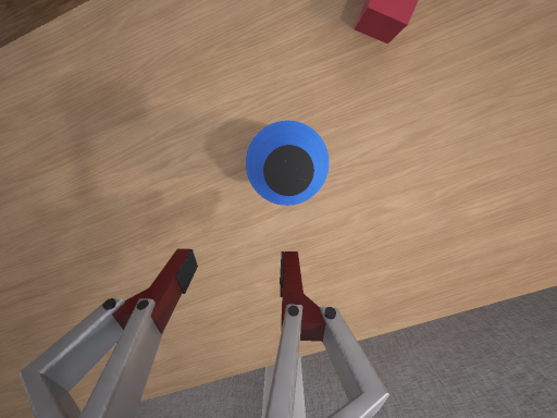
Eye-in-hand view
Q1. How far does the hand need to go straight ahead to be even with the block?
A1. 17.1 cm.

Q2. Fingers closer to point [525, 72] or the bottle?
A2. The bottle.

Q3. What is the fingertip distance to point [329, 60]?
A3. 23.0 cm.

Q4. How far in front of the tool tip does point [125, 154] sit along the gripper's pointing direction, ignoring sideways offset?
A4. 15.9 cm.

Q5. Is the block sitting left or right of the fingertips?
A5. Right.

